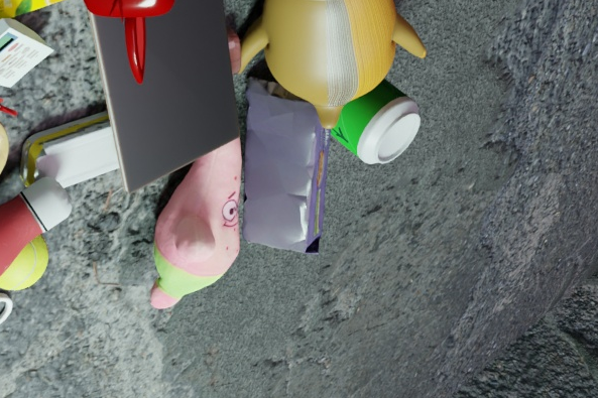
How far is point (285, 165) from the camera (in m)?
1.007
